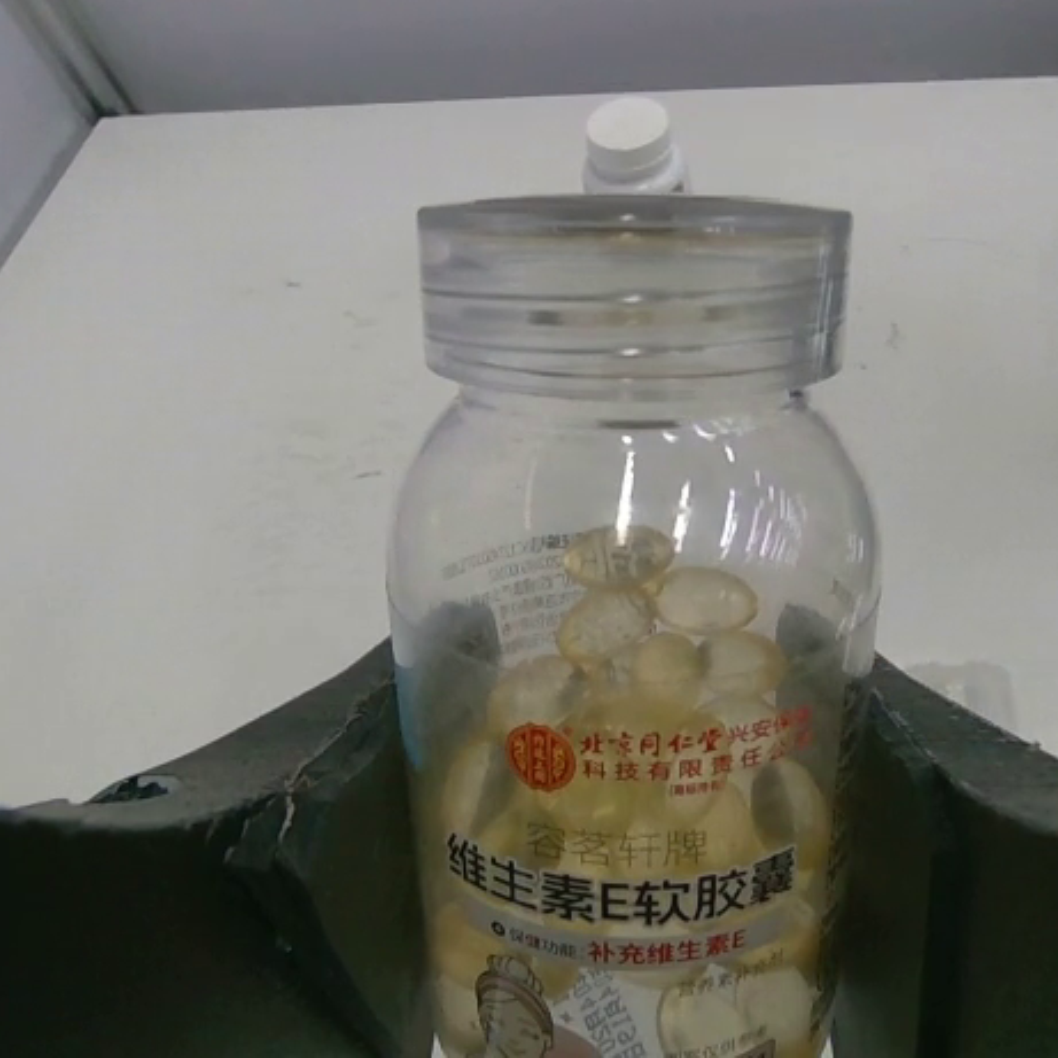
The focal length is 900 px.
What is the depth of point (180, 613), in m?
0.404
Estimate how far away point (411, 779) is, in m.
0.099
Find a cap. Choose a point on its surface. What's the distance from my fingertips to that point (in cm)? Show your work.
Where the fingertips would meet: pixel (634, 625), depth: about 14.9 cm
Cap: pixel (604, 294), depth: about 6.8 cm
Ahead = object depth - fingertip depth = 6.8 - 14.9 = -8.1 cm
Right of the fingertips: about -0.2 cm
Down from the fingertips: about -3.5 cm
Total distance = sqrt(ahead^2 + right^2 + down^2) = sqrt((-8.1)^2 + (-0.2)^2 + (-3.5)^2) = 8.8 cm
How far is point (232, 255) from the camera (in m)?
0.528
